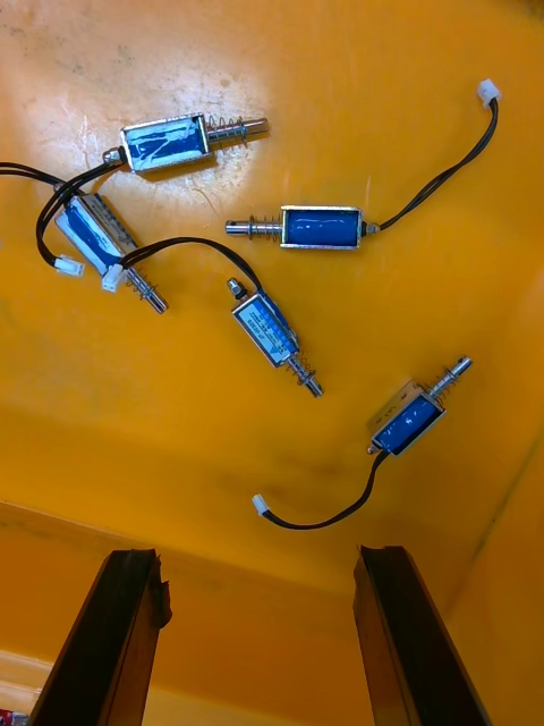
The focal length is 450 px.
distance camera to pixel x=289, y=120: 16.9 centimetres
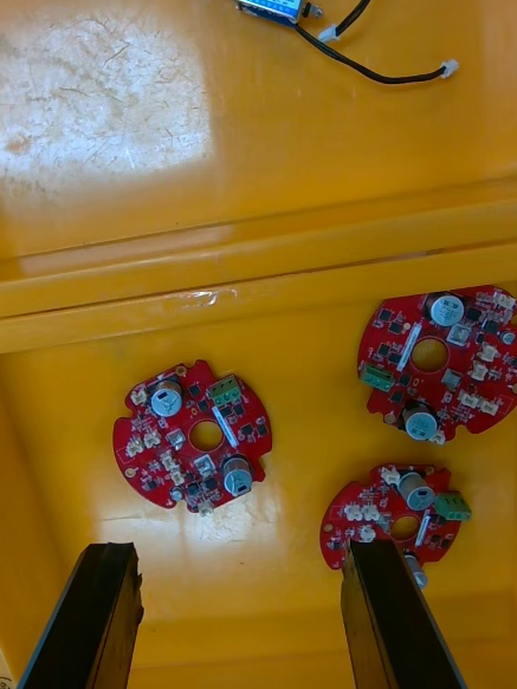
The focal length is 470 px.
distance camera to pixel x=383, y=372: 25.3 centimetres
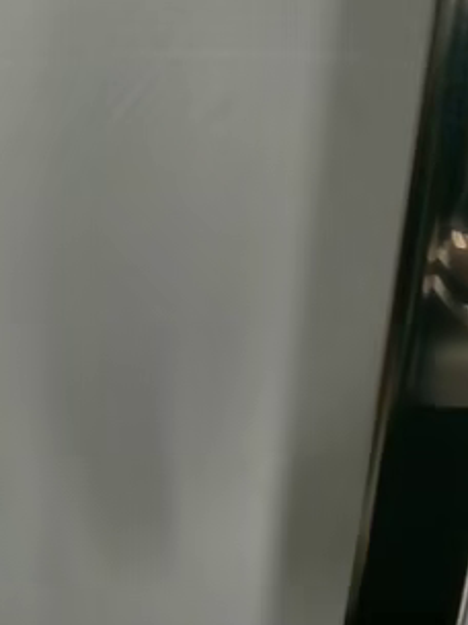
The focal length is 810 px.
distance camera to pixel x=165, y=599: 12.0 centimetres
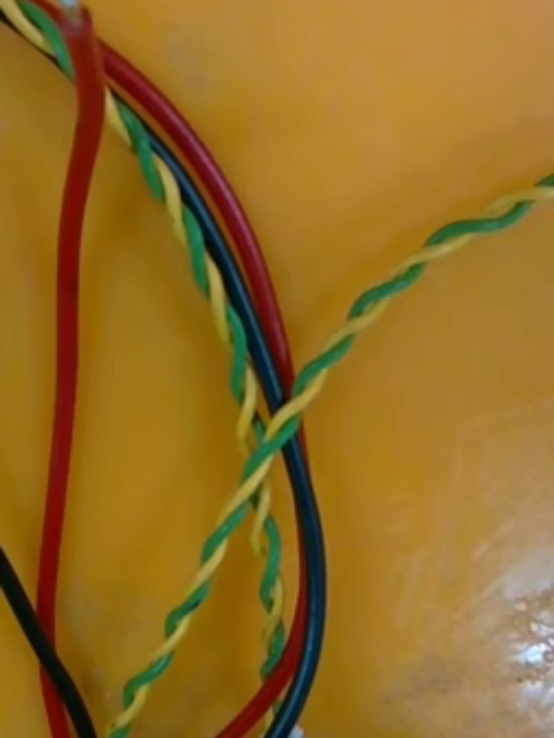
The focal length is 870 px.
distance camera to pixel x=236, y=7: 7.3 centimetres
